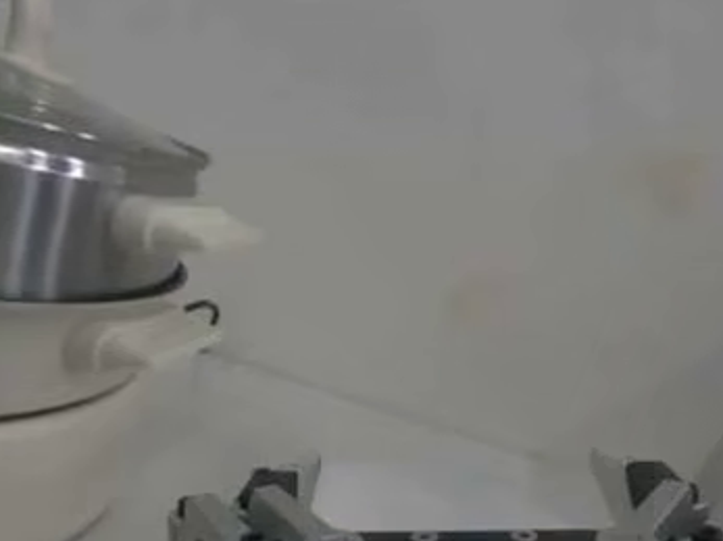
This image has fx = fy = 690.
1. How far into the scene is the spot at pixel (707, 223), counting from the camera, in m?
It's about 0.680 metres away.
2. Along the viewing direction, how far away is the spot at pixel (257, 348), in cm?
Roughly 72.0 centimetres.
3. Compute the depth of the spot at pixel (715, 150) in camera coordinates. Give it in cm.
The spot at pixel (715, 150) sits about 67.2 centimetres away.
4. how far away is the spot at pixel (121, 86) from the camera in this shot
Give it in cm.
Estimated at 71.1 centimetres.
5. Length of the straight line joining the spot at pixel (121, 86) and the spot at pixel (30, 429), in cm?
They're about 47.7 centimetres apart.
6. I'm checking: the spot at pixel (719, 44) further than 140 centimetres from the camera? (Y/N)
N
